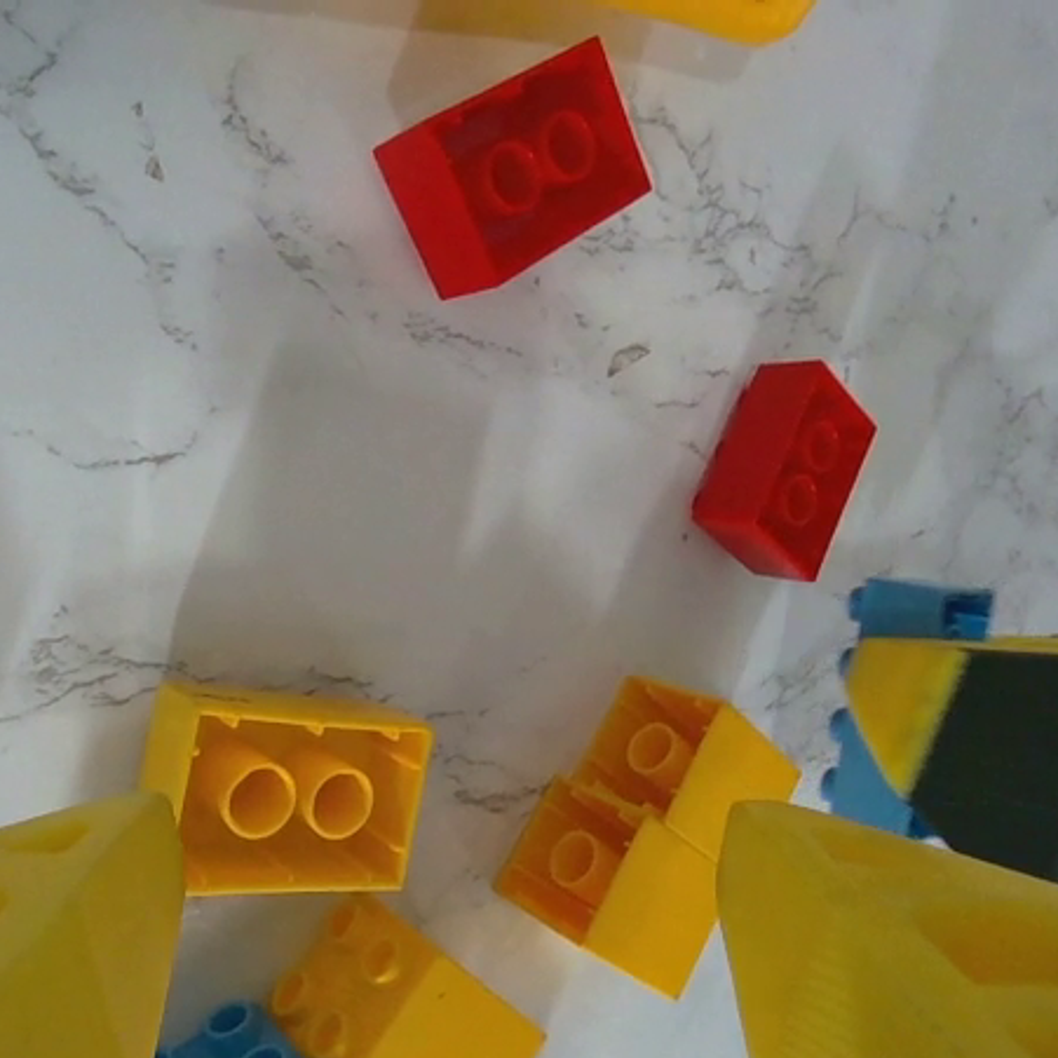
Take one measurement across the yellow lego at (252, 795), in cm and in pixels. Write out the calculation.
Physical span ≈ 5.0 cm
Edge pixels: (143, 785), (416, 811)
Span in pixels = √((416 − 143)² + (811 − 785)²) = 274 px
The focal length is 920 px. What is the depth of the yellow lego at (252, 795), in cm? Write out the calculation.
Distance = focal length × physical span ÷ span in pixels = 920 × 5.0 ÷ 274 = 16.8 cm
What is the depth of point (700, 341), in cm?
23.7
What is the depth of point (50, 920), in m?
0.067
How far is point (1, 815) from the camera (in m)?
0.155
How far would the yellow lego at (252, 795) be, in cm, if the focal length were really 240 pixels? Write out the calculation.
Distance = focal length × physical span ÷ span in pixels = 240 × 5.0 ÷ 274 = 4.4 cm
